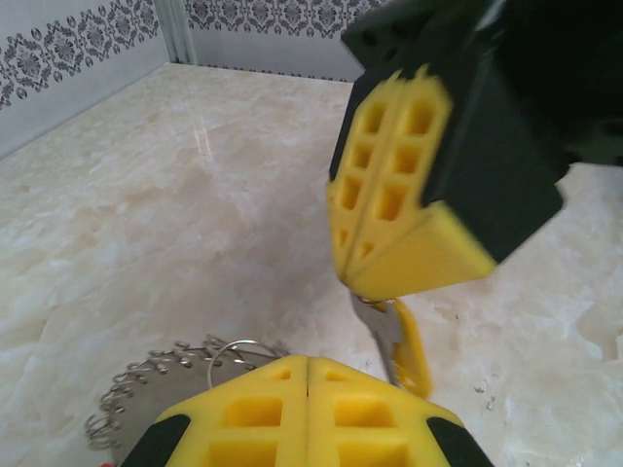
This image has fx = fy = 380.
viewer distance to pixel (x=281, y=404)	7.0 cm
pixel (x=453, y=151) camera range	8.9 cm
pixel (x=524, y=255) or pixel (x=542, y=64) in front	pixel (x=542, y=64)
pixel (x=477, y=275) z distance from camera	10.7 cm
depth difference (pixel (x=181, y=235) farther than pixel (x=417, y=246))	24.8 cm
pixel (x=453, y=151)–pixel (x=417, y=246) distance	2.5 cm
